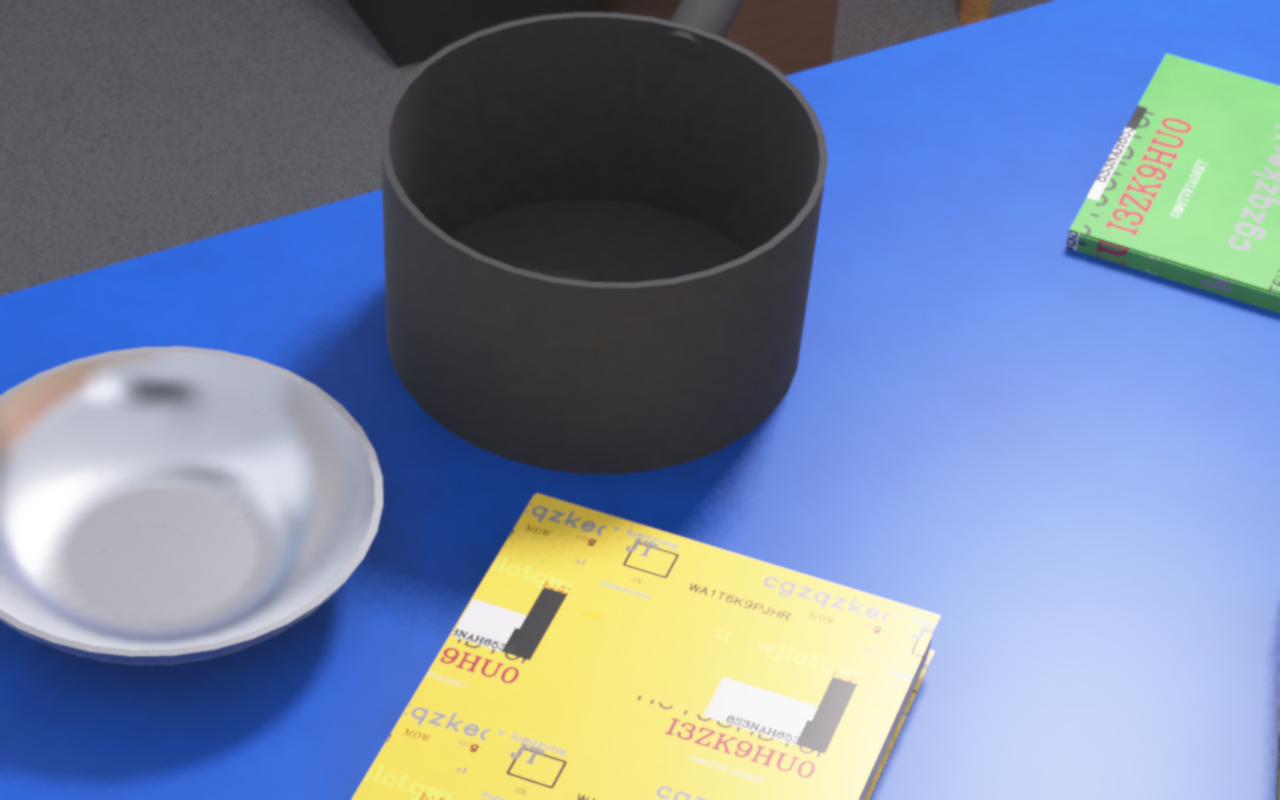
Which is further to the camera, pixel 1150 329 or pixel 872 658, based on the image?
pixel 1150 329

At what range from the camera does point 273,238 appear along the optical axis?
139.3 centimetres

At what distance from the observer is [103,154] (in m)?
2.90

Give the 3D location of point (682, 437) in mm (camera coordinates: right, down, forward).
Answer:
(16, 14, 1296)

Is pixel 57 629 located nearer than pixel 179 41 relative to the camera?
Yes

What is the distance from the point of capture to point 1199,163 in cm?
144.8

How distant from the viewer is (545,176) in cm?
140.5

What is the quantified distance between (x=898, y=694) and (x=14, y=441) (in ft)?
1.12

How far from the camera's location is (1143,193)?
1.43 m

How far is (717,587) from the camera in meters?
1.23

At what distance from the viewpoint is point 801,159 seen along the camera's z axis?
1.33m

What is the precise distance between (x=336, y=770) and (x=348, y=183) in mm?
1741

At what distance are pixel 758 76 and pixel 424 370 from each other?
0.18 meters

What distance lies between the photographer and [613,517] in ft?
4.12

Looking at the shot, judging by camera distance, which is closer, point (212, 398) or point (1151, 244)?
point (212, 398)

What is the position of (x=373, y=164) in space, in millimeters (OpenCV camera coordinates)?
(-227, -201, 2910)

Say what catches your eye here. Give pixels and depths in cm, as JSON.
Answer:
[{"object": "pot", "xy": [600, 200], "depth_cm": 141.6}]
